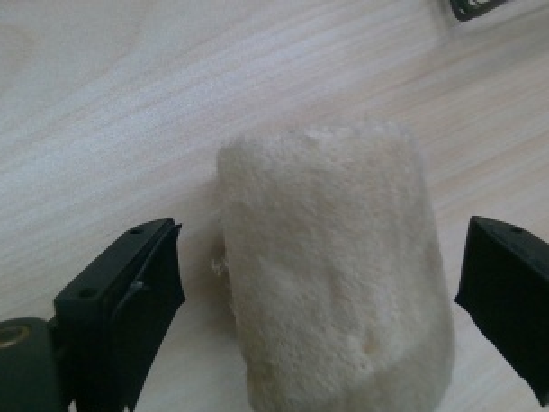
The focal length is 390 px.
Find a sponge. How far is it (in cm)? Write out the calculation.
Position in the image: (342, 301)
Edge pixels: (233, 294), (442, 267)
Size in pixels = √((442 - 233)² + (294 - 267)²) = 211 px
Real size ≈ 5.6 cm
Depth = focal length · real size / size in pixels = 390 · 5.6 / 211 = 10.4 cm
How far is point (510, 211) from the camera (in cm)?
18.0
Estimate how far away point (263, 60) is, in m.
0.146
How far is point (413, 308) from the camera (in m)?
0.097
